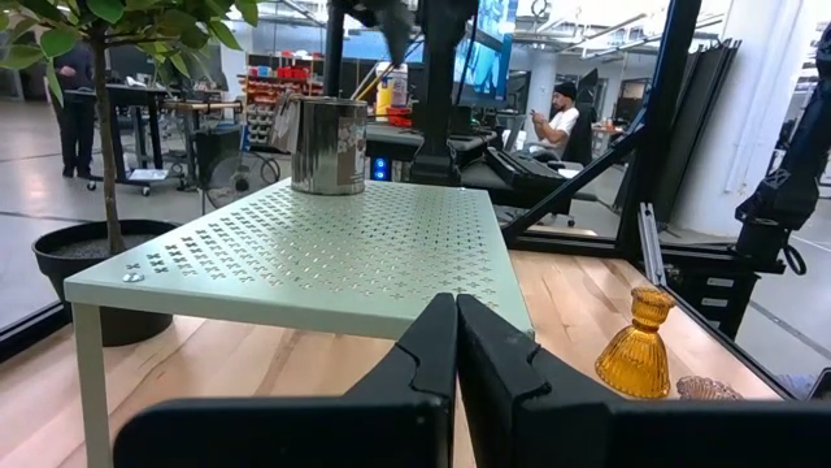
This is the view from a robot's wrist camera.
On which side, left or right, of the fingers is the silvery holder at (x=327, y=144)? left
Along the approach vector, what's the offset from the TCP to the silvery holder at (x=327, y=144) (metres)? 0.269 metres
